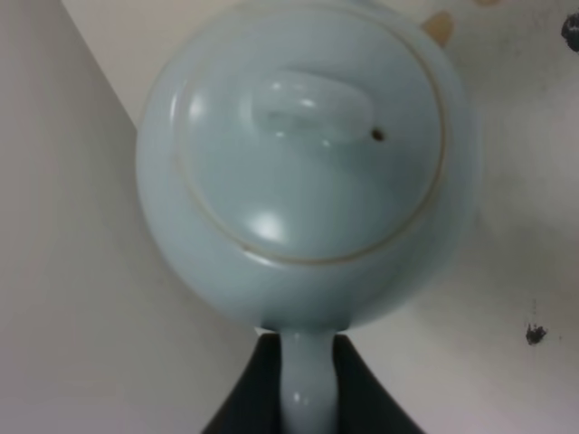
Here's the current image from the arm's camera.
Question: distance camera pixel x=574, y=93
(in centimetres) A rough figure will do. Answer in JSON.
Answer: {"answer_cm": 17}

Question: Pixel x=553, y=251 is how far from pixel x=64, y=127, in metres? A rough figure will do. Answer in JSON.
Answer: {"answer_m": 0.35}

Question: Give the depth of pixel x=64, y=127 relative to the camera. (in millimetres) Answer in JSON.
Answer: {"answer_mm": 411}

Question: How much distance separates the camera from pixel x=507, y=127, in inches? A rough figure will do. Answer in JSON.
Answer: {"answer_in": 7}

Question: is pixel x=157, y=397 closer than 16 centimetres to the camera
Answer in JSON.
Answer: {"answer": false}

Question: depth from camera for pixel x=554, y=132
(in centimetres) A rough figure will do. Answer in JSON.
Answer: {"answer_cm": 18}

